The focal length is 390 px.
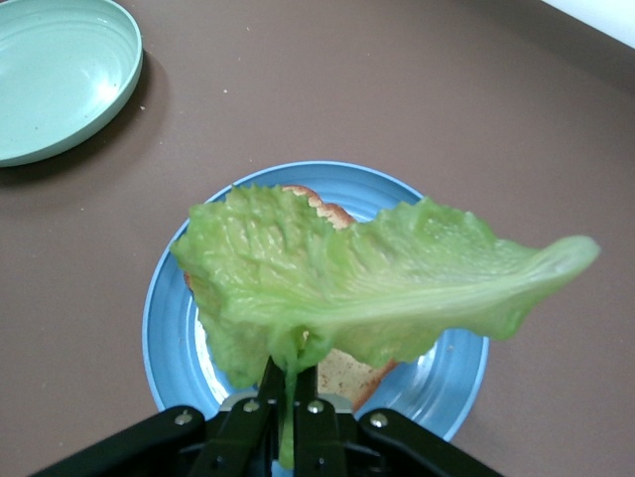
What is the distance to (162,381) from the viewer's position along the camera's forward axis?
211 mm

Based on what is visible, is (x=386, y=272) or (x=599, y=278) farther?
(x=599, y=278)

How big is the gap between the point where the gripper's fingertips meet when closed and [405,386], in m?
0.084

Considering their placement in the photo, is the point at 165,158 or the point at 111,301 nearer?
the point at 111,301

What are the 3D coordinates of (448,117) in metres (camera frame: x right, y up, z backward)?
(0.106, 0.101, -0.316)

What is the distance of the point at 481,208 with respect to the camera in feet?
0.912

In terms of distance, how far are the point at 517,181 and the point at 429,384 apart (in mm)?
168

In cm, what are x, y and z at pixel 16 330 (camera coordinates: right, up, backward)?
(-20.1, -6.0, -25.2)

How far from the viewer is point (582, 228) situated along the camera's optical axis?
26.8 centimetres

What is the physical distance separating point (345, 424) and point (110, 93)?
341mm

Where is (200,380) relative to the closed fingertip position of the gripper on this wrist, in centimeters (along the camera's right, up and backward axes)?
(-5.7, -2.0, -5.4)

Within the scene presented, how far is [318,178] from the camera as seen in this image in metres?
0.270

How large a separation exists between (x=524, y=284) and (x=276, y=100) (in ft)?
0.884

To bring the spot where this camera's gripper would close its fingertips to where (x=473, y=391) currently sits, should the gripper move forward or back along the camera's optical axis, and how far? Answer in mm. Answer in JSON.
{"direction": "forward", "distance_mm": 36}

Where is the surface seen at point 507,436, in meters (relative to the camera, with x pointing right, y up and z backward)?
(0.105, -0.111, -0.214)

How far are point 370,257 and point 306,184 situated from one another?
14.1 centimetres

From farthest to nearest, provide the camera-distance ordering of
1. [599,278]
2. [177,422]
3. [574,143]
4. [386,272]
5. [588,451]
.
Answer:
[574,143] → [599,278] → [588,451] → [386,272] → [177,422]

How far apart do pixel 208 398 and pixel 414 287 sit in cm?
14.4

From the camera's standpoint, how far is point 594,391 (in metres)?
0.222

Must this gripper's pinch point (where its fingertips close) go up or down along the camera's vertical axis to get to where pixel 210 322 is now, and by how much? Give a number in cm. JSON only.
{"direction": "up", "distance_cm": 2.7}

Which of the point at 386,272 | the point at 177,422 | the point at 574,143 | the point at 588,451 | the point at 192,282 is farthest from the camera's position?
the point at 574,143

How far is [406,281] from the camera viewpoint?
13.2cm

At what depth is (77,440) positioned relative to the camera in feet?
0.729

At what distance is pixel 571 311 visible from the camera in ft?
0.797

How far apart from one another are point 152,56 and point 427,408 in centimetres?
37.7

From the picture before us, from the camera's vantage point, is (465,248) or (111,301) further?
(111,301)

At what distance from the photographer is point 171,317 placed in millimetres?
231
